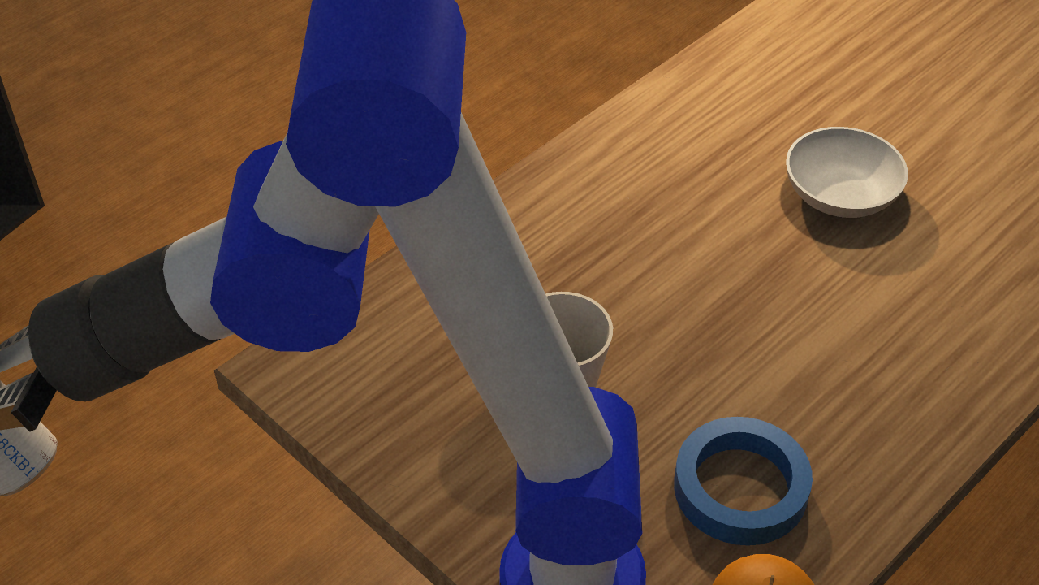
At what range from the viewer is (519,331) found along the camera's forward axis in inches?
31.97

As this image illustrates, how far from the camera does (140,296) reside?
81.8 centimetres

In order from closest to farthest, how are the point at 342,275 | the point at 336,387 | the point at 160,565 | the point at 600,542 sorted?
the point at 342,275 < the point at 600,542 < the point at 336,387 < the point at 160,565

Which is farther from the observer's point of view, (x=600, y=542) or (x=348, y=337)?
(x=348, y=337)

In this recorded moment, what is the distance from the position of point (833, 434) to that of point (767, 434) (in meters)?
0.067

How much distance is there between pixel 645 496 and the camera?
113.4cm

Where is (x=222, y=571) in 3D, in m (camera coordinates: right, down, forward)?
(-0.403, 0.378, 1.925)

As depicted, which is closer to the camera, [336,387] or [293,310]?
[293,310]

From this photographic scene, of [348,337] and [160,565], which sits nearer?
[348,337]

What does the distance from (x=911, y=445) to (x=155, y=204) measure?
1.574 metres

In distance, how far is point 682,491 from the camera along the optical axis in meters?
1.111

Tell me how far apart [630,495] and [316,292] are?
0.268 metres

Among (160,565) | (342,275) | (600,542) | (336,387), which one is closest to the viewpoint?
(342,275)

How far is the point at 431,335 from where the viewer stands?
1.248 m

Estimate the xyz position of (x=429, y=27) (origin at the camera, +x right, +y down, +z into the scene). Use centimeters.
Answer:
(-4.4, -12.9, 69.3)

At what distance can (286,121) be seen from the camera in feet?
8.351

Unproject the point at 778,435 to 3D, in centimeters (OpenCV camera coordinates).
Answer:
(20.9, 11.6, 114.5)

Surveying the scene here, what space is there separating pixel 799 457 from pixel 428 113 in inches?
22.69

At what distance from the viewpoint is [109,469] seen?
2.037 meters

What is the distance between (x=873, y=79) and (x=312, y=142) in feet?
3.092

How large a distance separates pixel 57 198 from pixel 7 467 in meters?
1.594

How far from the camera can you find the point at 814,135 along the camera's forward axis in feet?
4.519

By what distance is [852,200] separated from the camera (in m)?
1.357
